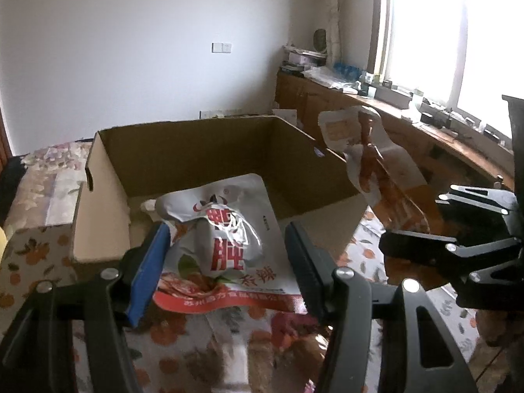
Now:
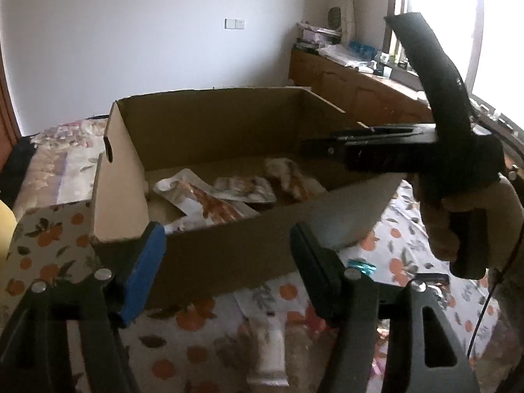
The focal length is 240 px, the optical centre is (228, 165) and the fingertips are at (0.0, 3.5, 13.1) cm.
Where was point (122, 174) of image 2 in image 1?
[103, 200]
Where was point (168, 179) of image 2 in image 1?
[153, 200]
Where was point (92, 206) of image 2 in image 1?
[73, 230]
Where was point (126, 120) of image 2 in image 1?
[107, 149]
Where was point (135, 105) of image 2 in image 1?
[116, 135]
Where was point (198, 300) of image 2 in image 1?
[171, 317]
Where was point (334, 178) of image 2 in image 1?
[304, 201]
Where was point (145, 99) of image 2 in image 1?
[125, 130]
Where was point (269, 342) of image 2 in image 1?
[233, 357]
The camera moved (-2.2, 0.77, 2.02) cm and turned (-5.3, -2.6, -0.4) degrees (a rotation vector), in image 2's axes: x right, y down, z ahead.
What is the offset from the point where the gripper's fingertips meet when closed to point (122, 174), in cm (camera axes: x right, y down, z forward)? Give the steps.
In image 1: (103, 200)
Lens distortion: too large to triangulate
Estimated depth: about 23.3 cm
Right of the camera: about -11.1 cm
Down from the camera: about 1.0 cm
Offset = (right, down, depth) - fingertips = (-11.1, 1.0, 23.3) - (0.0, 3.5, 13.1) = (-11.1, -2.5, 10.2) cm
Would the fingertips close on that exact spot? no
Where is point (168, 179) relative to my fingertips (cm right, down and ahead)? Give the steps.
In image 1: (153, 200)
Lens distortion: small
Without the rotation = (153, 200) rotated by (5.3, 2.6, 0.4) degrees = (165, 177)
Shift in x = 165 - 168 = -3 px, too small to triangulate
Estimated depth: about 33.1 cm
Right of the camera: about -8.5 cm
Down from the camera: about 2.1 cm
Offset = (right, down, depth) - fingertips = (-8.5, 2.1, 33.1) - (0.0, 3.5, 13.1) = (-8.5, -1.4, 20.0) cm
Would the fingertips close on that exact spot? no
